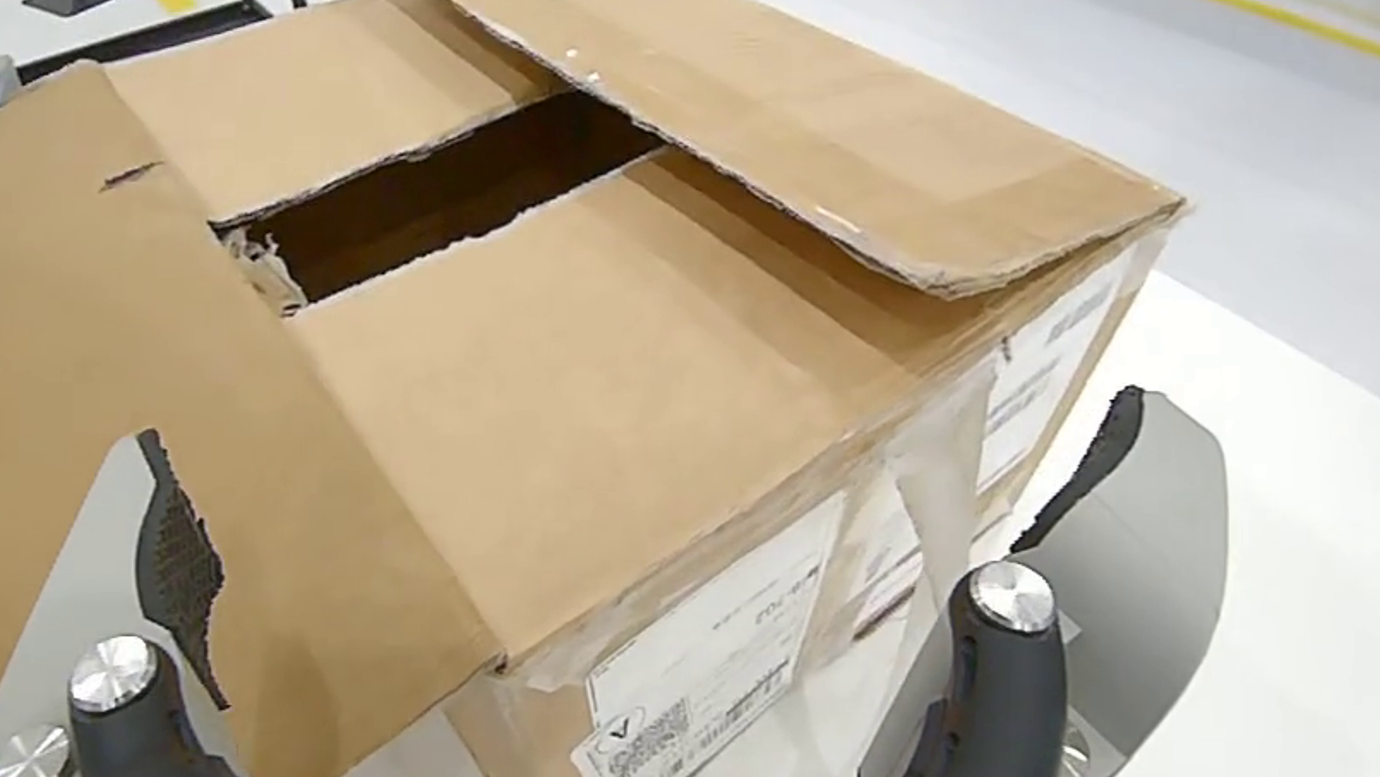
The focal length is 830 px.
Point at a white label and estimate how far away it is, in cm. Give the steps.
Location: (688, 681)
Opposite edges: (582, 774), (828, 558)
Size in pixels = sqrt((828 - 582)^2 + (774 - 558)^2) = 327 px
Real size: about 8.6 cm
Depth = focal length * real size / size in pixels = 830 * 8.6 / 327 = 21.8 cm
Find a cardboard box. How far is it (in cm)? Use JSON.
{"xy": [535, 297], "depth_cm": 21.8}
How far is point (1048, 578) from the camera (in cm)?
8.4
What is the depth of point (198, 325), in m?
0.217
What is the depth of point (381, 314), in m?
0.214
